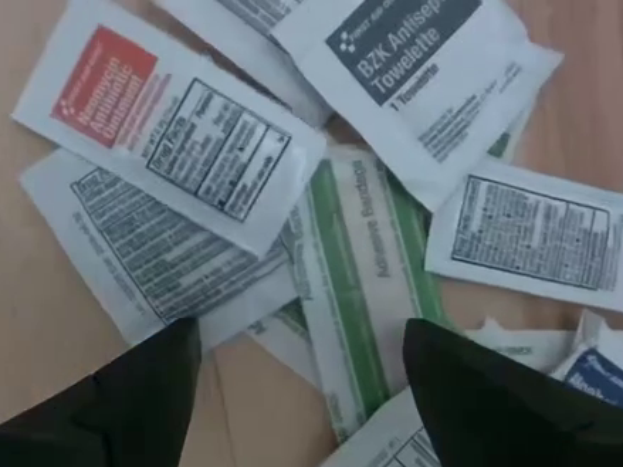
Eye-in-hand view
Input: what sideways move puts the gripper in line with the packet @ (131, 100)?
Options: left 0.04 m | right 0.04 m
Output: left 0.04 m
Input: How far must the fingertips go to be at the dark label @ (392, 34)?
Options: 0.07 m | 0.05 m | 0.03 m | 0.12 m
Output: 0.07 m
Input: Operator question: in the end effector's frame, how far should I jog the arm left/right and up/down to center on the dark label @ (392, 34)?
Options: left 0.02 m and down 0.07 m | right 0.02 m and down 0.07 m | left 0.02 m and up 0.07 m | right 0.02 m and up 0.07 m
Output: right 0.02 m and up 0.07 m
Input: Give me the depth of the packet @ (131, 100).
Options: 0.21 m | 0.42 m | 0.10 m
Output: 0.10 m
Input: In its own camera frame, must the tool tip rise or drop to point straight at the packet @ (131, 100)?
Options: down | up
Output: up
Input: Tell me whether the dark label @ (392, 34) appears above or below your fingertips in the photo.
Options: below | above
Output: above
